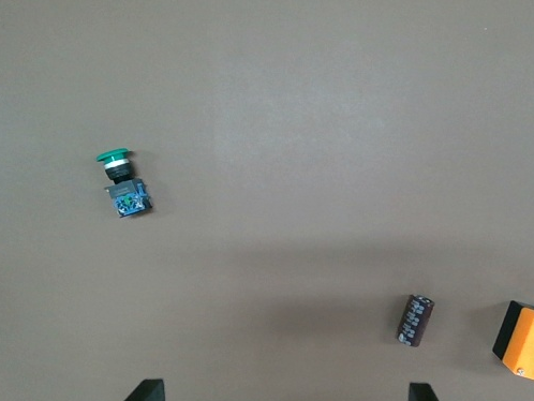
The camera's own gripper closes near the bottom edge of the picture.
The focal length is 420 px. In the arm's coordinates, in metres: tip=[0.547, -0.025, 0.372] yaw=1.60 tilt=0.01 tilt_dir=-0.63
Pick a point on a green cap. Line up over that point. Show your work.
Green cap: at (116, 154)
Where the gripper would land: (309, 251)
Offset right in the image ≈ -0.226 m
Offset up in the image ≈ 0.124 m
Image right, in the arm's axes = (cos(yaw), sin(yaw)) = (cos(1.60), sin(1.60)) = (-0.029, 1.000)
Image up, in the arm's axes = (-sin(yaw), cos(yaw)) = (-1.000, -0.029)
Move = offset right × image right + offset up × image up = -0.226 × (-0.029, 1.000) + 0.124 × (-1.000, -0.029) = (-0.117, -0.230) m
New position = tip + move = (0.547, -0.025) + (-0.117, -0.230) = (0.430, -0.255) m
Distance to move = √((-0.117)² + (-0.230)²) = 0.258 m
Lined up before the move (within 0.02 m)? 0.258 ≥ 0.02, so no
